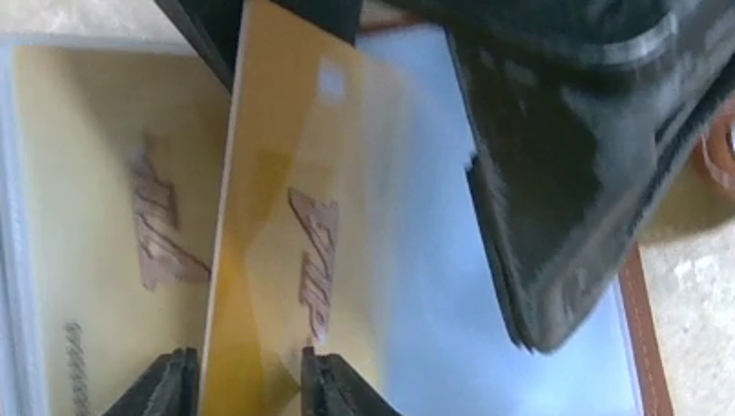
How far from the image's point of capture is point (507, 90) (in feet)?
0.27

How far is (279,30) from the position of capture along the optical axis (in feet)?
0.50

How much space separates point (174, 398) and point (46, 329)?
52 millimetres

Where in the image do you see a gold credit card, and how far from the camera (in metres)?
[278,247], 0.152 metres

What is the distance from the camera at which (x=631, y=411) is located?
0.607 feet

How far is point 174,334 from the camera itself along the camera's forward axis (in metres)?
0.16

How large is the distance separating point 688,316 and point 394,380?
0.229ft

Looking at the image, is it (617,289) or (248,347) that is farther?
(617,289)

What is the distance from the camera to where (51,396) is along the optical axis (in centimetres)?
14.4

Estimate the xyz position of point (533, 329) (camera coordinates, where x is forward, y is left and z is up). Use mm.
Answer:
(133, -26, -20)

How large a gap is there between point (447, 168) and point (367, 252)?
0.102 feet

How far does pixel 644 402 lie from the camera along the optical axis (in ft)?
0.61

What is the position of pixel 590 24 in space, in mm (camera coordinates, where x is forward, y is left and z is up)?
(70, -19, 16)

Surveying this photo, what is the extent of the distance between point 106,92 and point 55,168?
0.02m

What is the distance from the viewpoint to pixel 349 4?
0.17 m

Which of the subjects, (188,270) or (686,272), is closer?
(188,270)

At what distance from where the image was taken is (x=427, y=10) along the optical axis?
81mm
